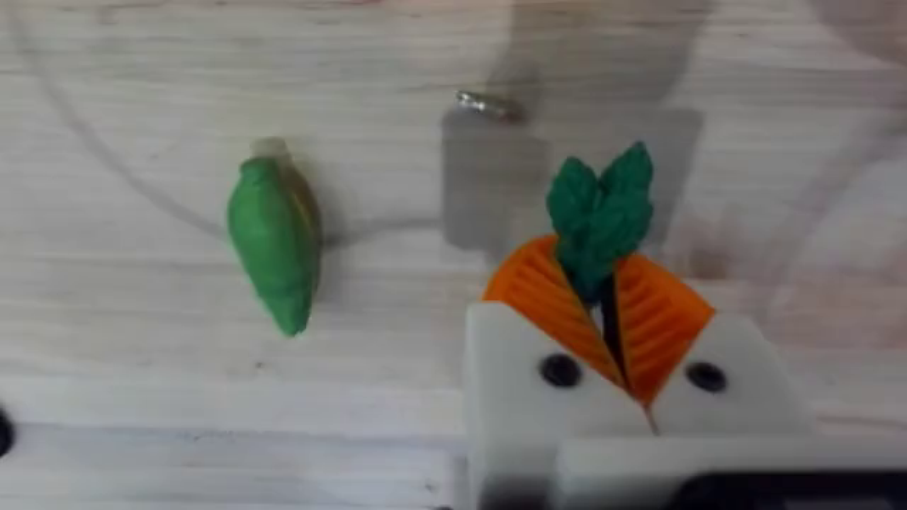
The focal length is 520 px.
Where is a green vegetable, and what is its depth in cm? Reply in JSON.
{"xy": [272, 225], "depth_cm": 20.6}
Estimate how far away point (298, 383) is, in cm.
29.6
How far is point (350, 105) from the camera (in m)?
0.21
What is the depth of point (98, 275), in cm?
25.9
